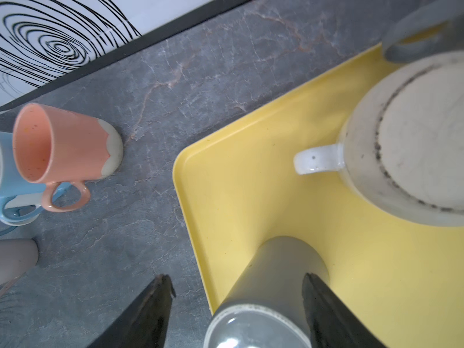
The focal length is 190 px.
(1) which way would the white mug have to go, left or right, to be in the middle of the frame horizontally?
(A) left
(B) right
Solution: A
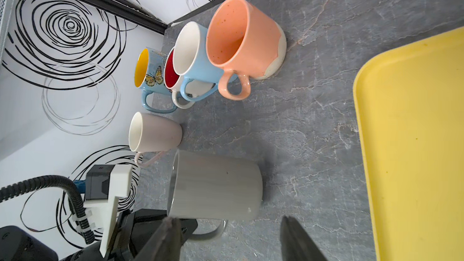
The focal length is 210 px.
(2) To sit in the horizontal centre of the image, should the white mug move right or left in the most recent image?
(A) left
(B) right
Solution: B
